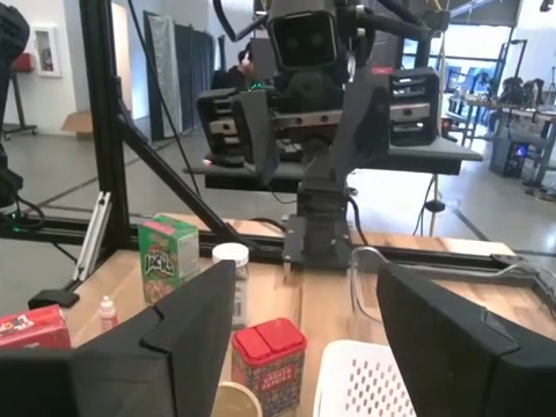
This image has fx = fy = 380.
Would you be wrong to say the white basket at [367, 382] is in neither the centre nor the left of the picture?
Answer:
no
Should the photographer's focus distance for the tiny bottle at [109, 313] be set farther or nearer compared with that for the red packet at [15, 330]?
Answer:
farther
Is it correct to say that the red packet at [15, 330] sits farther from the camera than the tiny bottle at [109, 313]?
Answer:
no
